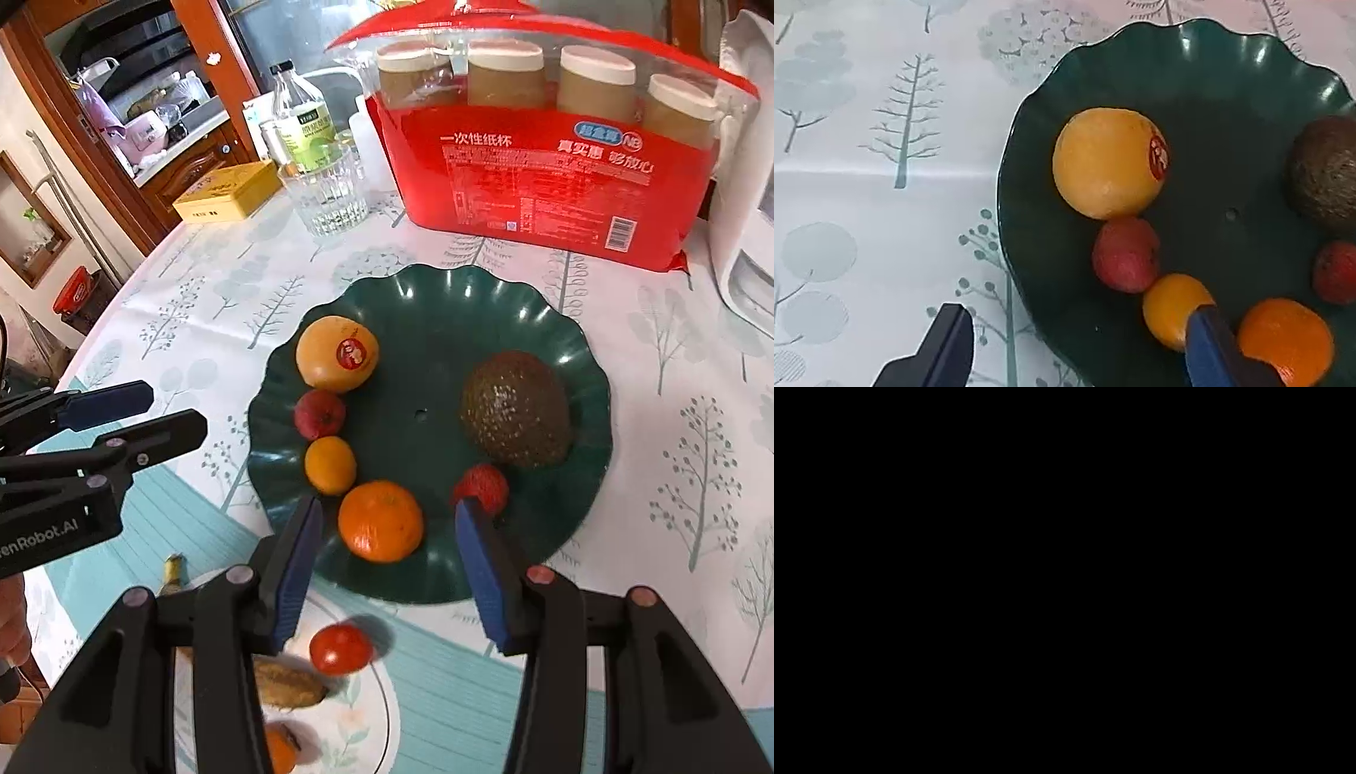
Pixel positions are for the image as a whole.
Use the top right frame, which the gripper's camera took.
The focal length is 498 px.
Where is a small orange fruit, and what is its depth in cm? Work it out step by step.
Location: (1168, 311)
Edge pixels: (1154, 336), (1192, 277)
Apparent size = √((1192 - 1154)² + (336 - 277)²) = 70 px
Physical size ≈ 3.1 cm
Depth = focal length × physical size / apparent size = 498 × 3.1 / 70 = 22.1 cm
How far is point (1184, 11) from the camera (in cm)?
33.6
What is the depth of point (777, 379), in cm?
20.2
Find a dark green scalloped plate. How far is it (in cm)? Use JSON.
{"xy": [1237, 66], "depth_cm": 29.2}
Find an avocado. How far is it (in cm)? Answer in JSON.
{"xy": [1342, 170], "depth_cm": 21.9}
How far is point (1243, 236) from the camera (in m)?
0.251
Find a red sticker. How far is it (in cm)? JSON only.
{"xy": [1158, 157], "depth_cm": 22.3}
